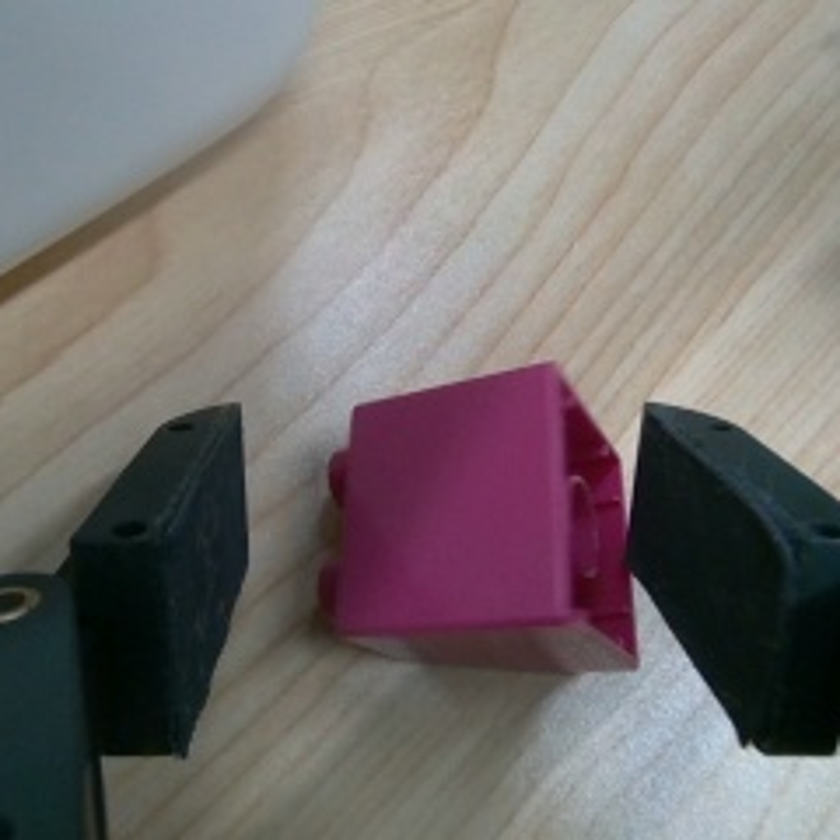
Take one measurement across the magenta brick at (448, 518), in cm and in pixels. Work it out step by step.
Real size ≈ 3.6 cm
Endpoints: (337, 518), (624, 518)
Size in pixels = 624 - 337 = 287 px
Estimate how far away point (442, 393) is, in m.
0.10
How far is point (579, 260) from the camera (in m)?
0.14
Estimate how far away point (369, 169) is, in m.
0.14
